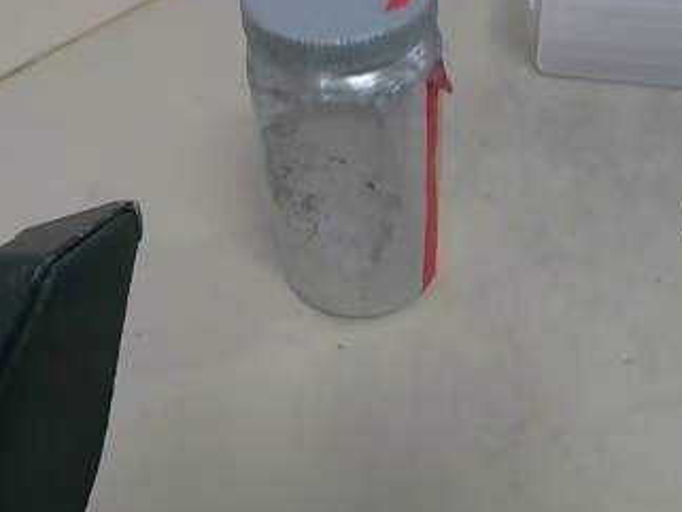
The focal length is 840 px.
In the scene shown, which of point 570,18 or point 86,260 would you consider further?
point 570,18

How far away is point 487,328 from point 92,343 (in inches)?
7.33

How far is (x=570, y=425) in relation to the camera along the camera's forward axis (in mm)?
234

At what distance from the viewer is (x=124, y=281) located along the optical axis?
98 mm

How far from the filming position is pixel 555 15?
326mm

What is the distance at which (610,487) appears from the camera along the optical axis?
0.729 feet

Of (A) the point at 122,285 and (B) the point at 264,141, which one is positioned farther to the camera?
(B) the point at 264,141

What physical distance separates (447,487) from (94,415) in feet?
0.514

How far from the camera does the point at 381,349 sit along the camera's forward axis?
0.839 ft

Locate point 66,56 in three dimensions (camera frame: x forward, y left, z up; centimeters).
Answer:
(36.4, 12.1, 8.8)

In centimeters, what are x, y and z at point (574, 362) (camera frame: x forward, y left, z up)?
(24.7, -6.8, -3.1)

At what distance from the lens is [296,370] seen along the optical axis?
0.829 ft

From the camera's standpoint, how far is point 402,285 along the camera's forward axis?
255 millimetres

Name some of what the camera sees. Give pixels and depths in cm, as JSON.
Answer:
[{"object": "jar", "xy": [343, 151], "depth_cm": 21.2}]

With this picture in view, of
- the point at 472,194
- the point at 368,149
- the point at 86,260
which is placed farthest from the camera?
the point at 472,194

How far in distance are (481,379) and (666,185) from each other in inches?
4.01

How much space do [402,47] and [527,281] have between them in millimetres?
101

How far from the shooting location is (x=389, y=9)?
0.641ft
